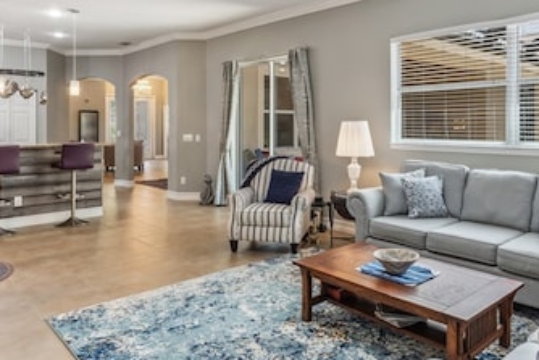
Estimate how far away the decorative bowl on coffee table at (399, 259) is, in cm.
281.6
